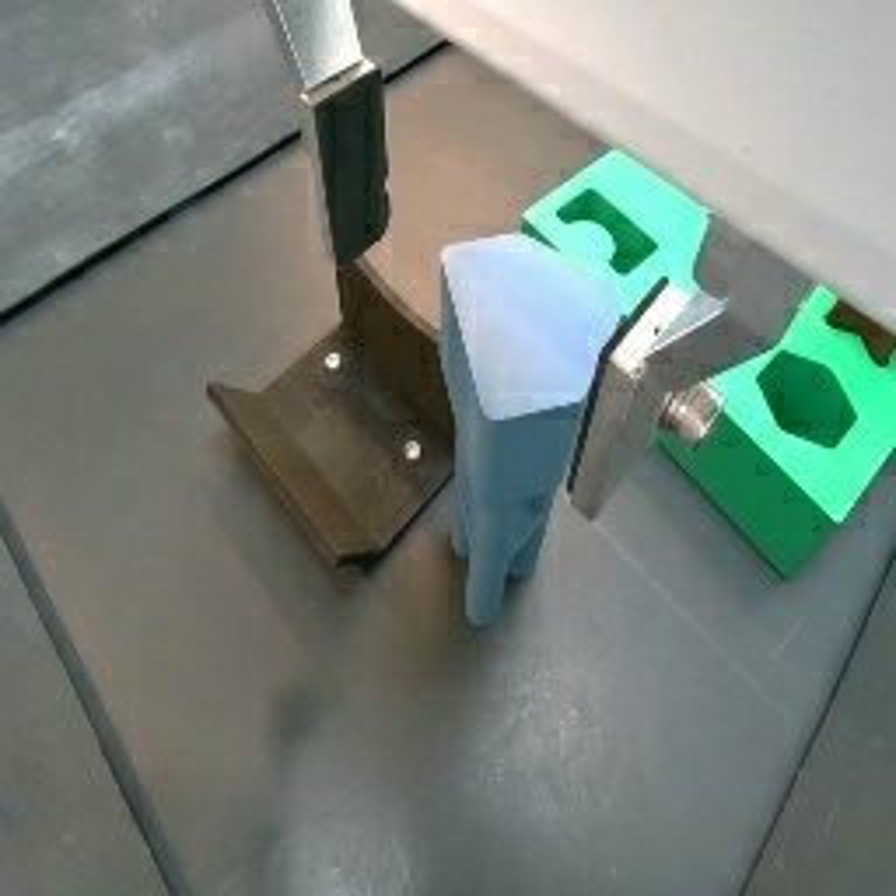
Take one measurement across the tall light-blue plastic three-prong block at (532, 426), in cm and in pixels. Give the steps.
Actual span ≈ 14.1 cm
Endpoints: (532, 243), (532, 568)
Span in the image = 568 - 243 = 325 px
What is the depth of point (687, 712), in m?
0.277
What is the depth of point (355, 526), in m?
0.306
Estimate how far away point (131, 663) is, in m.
0.282
